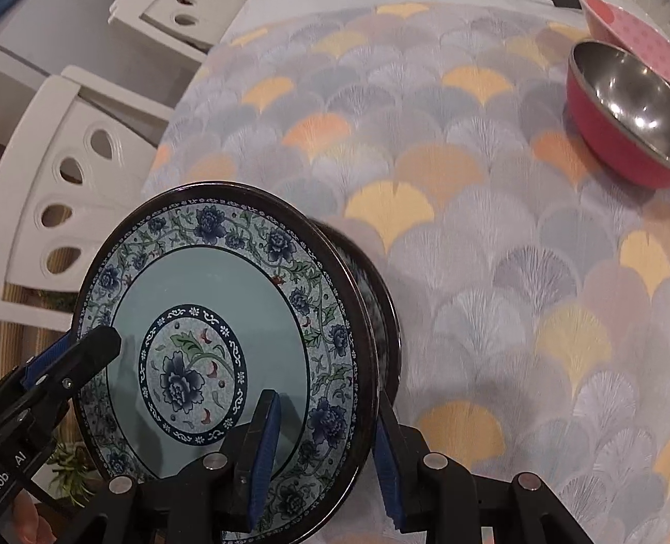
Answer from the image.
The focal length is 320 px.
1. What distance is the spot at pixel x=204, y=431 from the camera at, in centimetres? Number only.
12.6
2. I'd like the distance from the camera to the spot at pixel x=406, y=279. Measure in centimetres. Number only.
19.0
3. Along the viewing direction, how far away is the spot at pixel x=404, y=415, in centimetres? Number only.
16.6
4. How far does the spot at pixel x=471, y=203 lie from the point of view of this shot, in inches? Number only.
7.5
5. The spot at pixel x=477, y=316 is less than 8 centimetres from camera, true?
no
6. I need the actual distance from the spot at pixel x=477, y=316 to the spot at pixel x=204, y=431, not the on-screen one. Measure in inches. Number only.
6.3
